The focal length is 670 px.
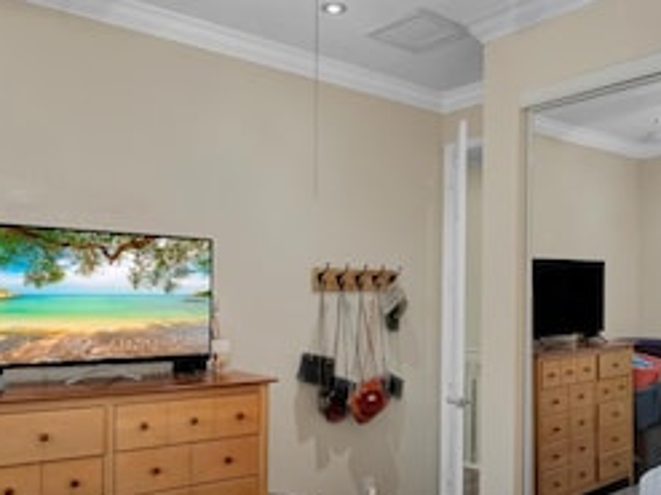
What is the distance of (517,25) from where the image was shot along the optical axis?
3.07m

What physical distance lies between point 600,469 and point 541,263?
93cm

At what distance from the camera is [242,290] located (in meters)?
3.47

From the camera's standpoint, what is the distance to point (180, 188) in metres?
3.33

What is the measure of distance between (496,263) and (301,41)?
5.00ft

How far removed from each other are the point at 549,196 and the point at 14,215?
2301mm

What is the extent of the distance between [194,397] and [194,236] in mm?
896

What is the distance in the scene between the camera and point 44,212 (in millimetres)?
2945

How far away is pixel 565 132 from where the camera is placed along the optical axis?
2.96 metres

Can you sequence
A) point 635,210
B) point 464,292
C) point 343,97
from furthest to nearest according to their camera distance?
1. point 343,97
2. point 464,292
3. point 635,210

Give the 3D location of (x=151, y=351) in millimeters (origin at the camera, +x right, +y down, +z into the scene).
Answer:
(-759, 467, 2905)

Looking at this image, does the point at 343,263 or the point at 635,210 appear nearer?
the point at 635,210

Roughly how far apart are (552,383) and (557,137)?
43.4 inches

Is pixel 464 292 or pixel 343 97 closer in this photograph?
pixel 464 292

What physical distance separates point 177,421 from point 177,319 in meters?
0.49

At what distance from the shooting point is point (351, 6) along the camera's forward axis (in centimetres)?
311

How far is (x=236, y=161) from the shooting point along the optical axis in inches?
138

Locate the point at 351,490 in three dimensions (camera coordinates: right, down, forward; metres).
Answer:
(0.14, 1.42, 3.75)

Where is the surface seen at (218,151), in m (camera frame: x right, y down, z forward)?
(-0.54, -0.46, 3.46)

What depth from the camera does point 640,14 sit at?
262cm

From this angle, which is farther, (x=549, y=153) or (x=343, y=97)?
(x=343, y=97)

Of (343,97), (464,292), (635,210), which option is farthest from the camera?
(343,97)

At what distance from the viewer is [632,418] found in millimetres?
2662
